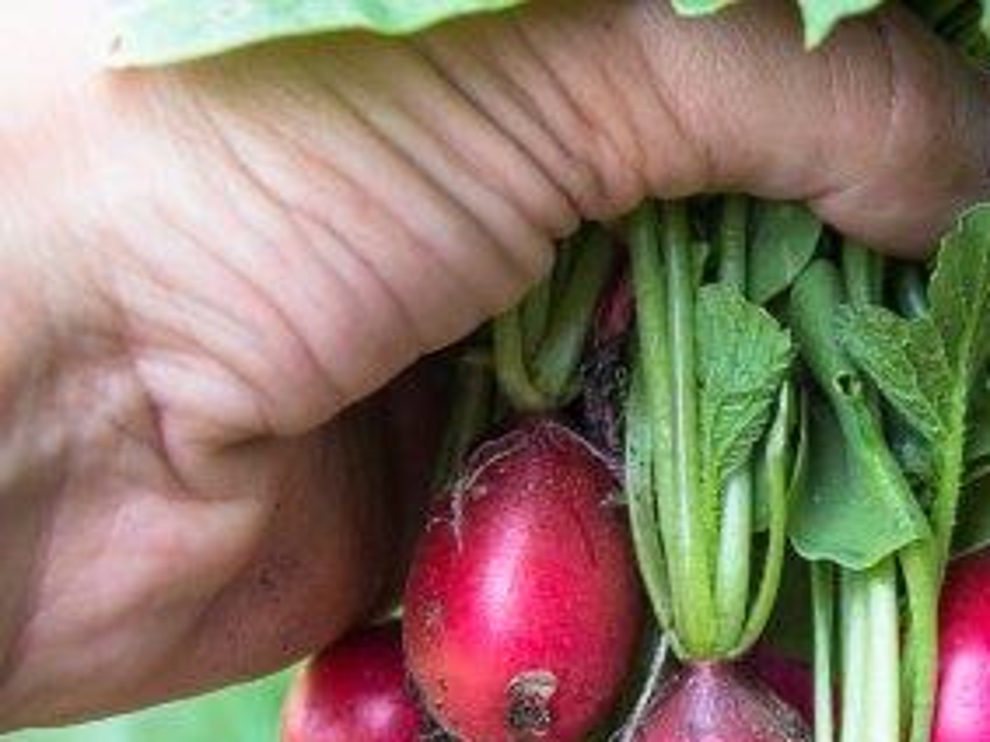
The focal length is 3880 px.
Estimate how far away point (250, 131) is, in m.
0.436
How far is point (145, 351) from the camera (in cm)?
46.0
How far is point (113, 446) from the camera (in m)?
0.471
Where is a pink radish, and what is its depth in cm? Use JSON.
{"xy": [501, 701], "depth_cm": 45.8}
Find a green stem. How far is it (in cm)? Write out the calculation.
Pixel: (739, 481)
Opposite edges: (732, 194), (732, 649)
Size in pixels = 649 - 194 = 455 px
Actual size ≈ 5.3 cm
Distance = focal length × actual size / size in pixels = 3880 × 5.3 / 455 = 45.2 cm
